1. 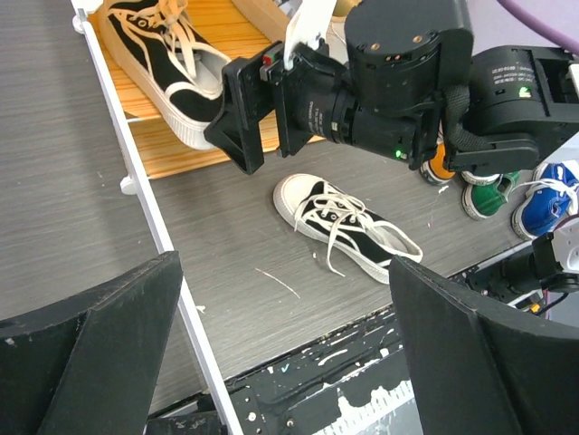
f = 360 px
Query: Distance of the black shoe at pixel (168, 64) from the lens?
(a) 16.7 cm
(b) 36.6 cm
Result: b
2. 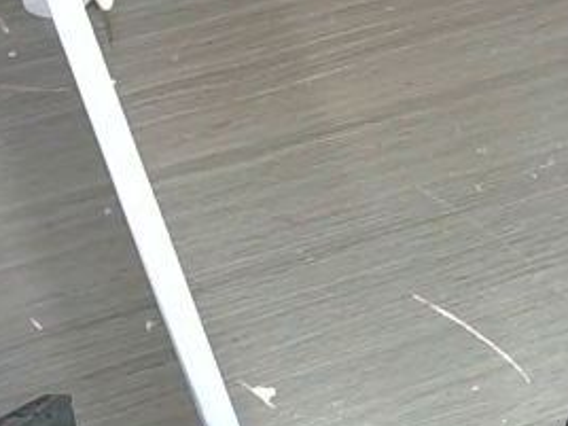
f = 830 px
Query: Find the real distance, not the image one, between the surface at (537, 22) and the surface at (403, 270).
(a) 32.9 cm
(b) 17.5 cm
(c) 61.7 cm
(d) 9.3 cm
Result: b
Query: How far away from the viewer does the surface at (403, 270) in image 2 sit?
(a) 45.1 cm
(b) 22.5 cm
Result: a
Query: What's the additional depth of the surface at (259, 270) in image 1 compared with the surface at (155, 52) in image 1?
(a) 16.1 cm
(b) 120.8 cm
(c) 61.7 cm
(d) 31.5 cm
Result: a
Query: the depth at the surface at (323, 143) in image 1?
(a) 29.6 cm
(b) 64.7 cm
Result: b
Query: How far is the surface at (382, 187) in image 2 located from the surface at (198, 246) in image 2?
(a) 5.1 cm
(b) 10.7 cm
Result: b
